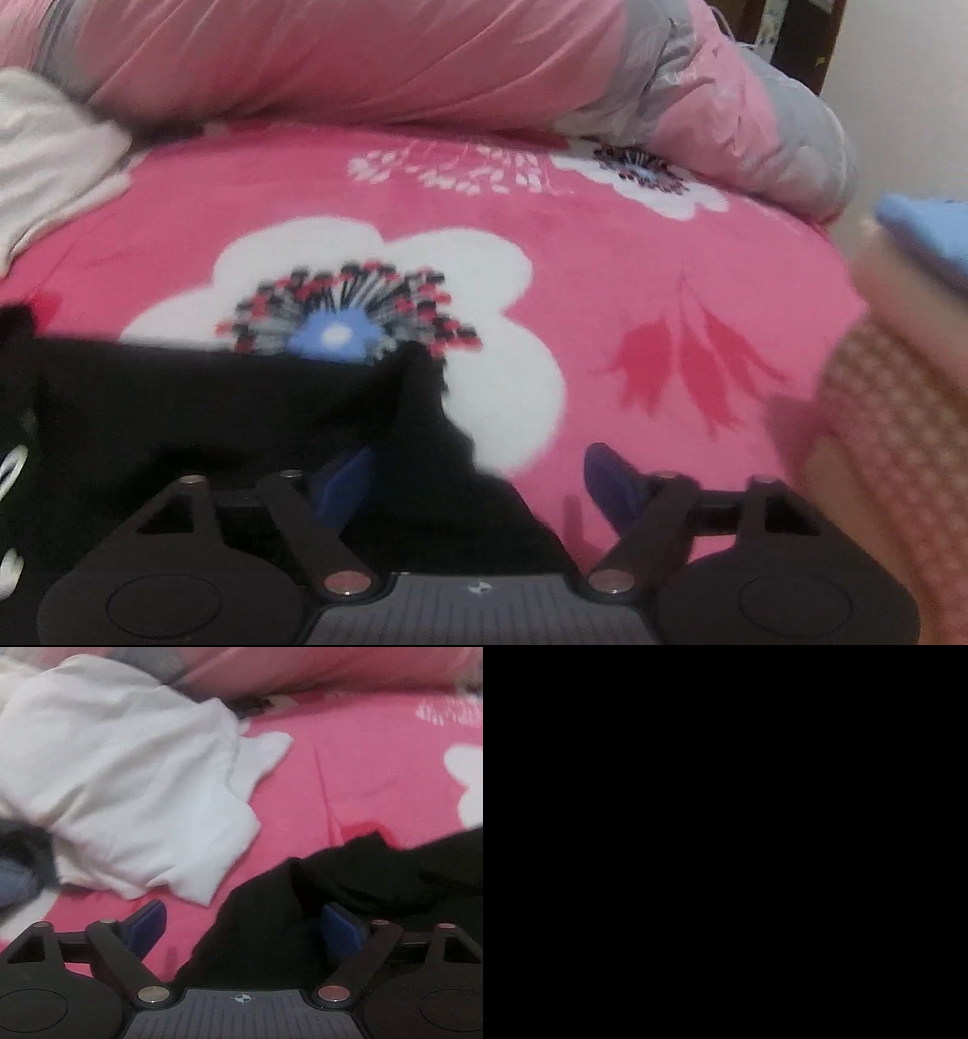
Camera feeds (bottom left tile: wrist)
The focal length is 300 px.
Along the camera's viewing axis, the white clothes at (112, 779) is 0.236 m out.
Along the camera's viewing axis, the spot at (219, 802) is 0.268 m out.
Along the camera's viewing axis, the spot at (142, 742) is 0.264 m out.
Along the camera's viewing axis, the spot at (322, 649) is 0.368 m out.
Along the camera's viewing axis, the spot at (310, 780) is 0.297 m out.
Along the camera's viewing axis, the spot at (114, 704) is 0.291 m out.
